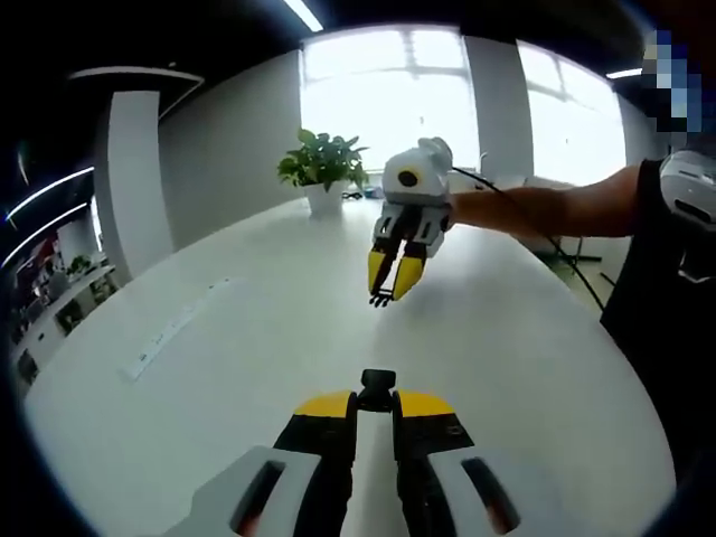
Question: Let me know whether the white table located at (225, 368) is farther from the camera than 6 inches.
Answer: Yes.

Question: I want the depth gap: how far behind the flat white strip located at (168, 329) is the potted green plant located at (322, 168), in inches? Leave out the unit.
Answer: 19.8

Question: For this image, determine the depth of the spot at (423, 251). In inches, please. Leave out the unit.
Answer: 9.9

Question: Under 7 inches from the camera, the spot at (407, 332)?
Answer: No.

Question: I want to know how far the spot at (476, 99) is from the camera. In inches, please. Leave out the unit.
Answer: 63.1

Question: So how far away from us is the spot at (427, 166) in this picture, in inches? Leave out the unit.
Answer: 9.3

Question: Between the spot at (431, 416) and the spot at (538, 228), how much farther out is the latter, in inches? Leave out the unit.
Answer: 9.2

Question: Quick one: depth of the spot at (445, 341), in inches? Leave out the unit.
Answer: 8.7

